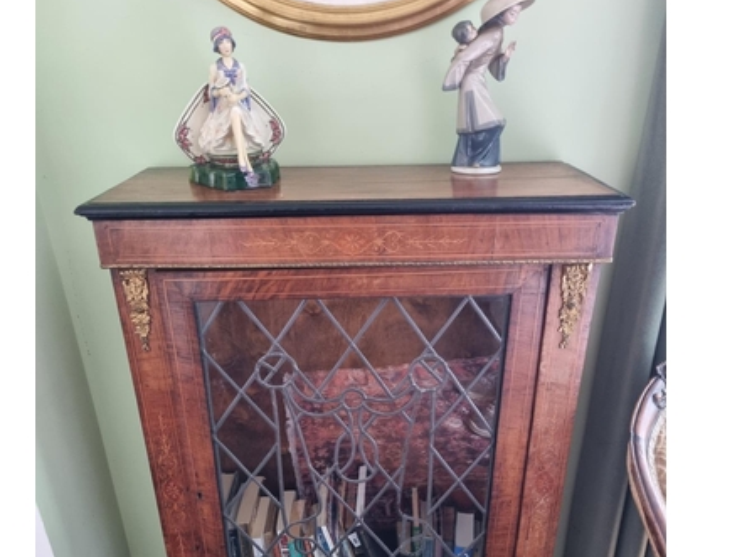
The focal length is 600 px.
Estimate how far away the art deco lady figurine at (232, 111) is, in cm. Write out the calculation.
Edge pixels: (215, 28), (271, 186)
True size ≈ 24.2 cm
Size in the image = √((271 − 215)² + (186 − 28)²) = 168 px
Depth = focal length × true size / size in the image = 600 × 24.2 / 168 = 86.4 cm
